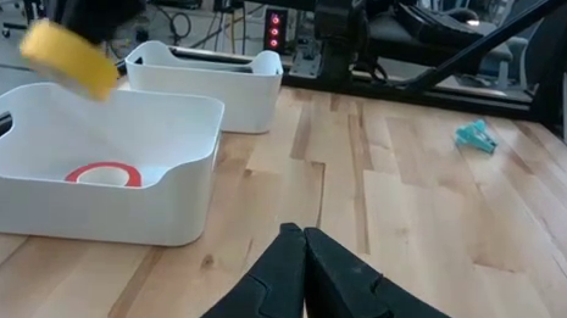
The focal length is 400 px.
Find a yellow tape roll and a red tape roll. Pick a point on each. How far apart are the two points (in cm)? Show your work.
Yellow tape roll: at (53, 48), depth ≈ 23.7 cm
Red tape roll: at (101, 172), depth ≈ 36.7 cm
Offset across the image ≈ 7.9 cm
Depth offset = 36.7 - 23.7 = 13.0 cm
Distance = sqrt(offset across the image^2 + depth offset^2) = sqrt(7.9^2 + 13.0^2) = 15.2 cm
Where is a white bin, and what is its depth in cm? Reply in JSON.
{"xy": [150, 129], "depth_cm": 37.8}
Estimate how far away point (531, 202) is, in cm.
42.7
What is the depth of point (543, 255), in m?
0.347
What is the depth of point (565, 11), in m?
0.638
